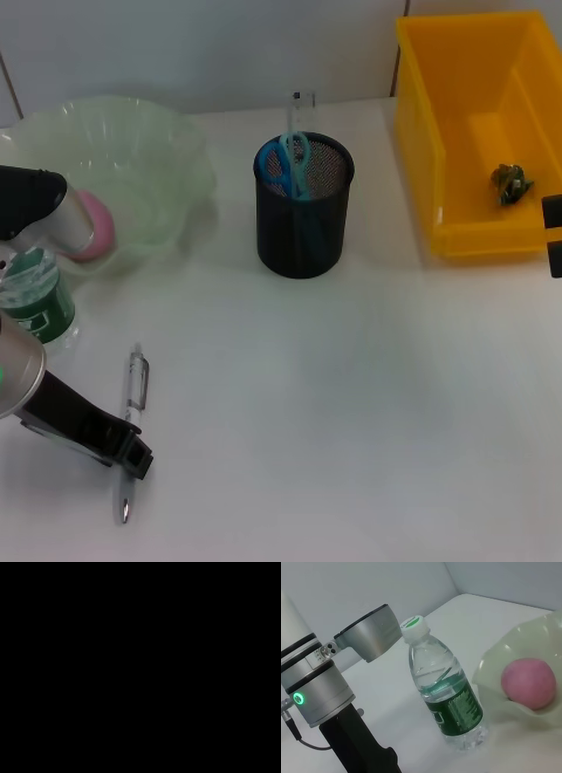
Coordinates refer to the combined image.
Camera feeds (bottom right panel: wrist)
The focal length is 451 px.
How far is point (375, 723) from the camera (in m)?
0.718
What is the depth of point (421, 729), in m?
0.646
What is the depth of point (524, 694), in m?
0.541
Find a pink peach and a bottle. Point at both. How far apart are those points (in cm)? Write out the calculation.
Pink peach: at (528, 681), depth ≈ 54.0 cm
Bottle: at (447, 696), depth ≈ 52.8 cm
Offset in the image plane ≈ 9.8 cm
Depth offset = 54.0 − 52.8 = 1.2 cm
Total distance = √(offset in the image plane² + depth offset²) = √(9.8² + 1.2²) = 9.9 cm
